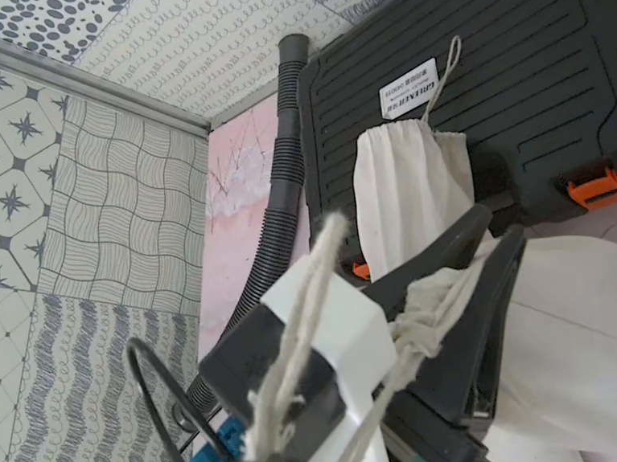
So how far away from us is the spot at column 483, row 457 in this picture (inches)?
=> 8.4 in
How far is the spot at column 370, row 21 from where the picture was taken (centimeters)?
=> 61.7 cm
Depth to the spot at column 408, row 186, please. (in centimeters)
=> 45.6 cm
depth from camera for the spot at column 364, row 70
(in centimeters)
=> 61.3 cm
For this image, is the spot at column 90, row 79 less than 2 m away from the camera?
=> yes
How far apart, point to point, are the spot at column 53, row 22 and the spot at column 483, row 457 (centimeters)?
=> 77.2 cm
